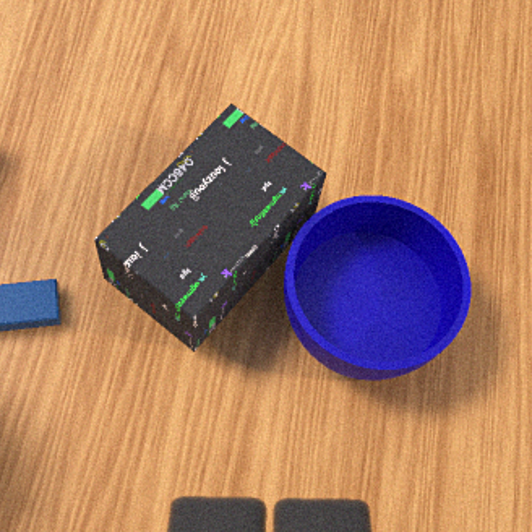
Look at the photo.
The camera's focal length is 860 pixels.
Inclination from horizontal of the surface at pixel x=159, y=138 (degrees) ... 0 degrees
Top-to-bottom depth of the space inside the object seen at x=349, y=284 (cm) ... 2.8 centimetres
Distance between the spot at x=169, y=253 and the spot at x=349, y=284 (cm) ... 9.3 centimetres
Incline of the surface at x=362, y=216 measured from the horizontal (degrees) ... 85 degrees
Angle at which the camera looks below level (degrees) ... 67 degrees
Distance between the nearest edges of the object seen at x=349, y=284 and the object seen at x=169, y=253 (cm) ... 0.6 centimetres
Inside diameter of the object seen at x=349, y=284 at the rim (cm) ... 7.7 centimetres
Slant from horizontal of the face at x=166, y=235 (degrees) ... 0 degrees
